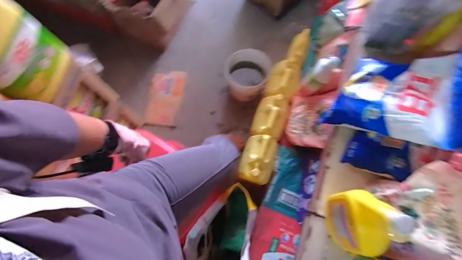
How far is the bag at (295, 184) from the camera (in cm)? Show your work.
Opposite edges: (304, 147), (284, 215)
True span ≈ 28.6 cm
Span in pixels = √((304 - 284)² + (215 - 147)²) = 71 px
Focal length ≈ 230 px
Depth = focal length · true span / span in pixels = 230 · 28.6 / 71 = 92.6 cm
